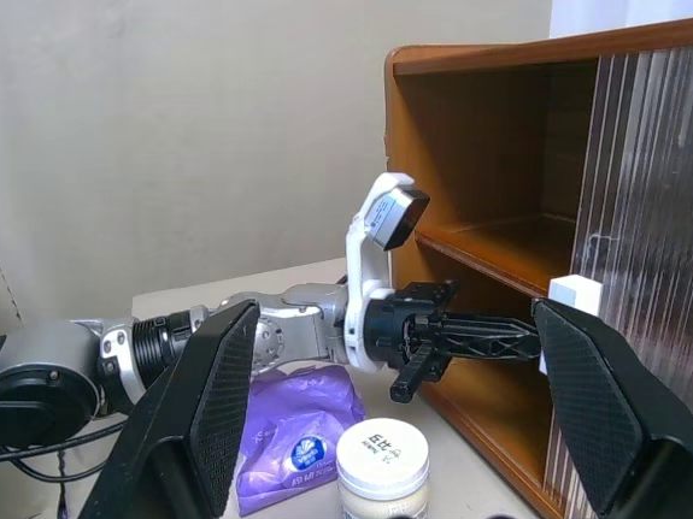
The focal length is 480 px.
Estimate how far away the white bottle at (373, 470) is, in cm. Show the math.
Real size ≈ 5.2 cm
Opposite edges: (338, 470), (428, 470)
Size in the image = 428 - 338 = 90 px
Distance = focal length · real size / size in the image = 480 · 5.2 / 90 = 27.7 cm
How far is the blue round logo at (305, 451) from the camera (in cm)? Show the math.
Real size ≈ 2.5 cm
Opposite edges: (292, 460), (321, 442)
Size in the image = √((321 - 292)² + (460 - 442)²) = 34 px
Distance = focal length · real size / size in the image = 480 · 2.5 / 34 = 35.3 cm
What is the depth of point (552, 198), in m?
0.45
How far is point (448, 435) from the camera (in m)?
0.41
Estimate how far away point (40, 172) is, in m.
0.82
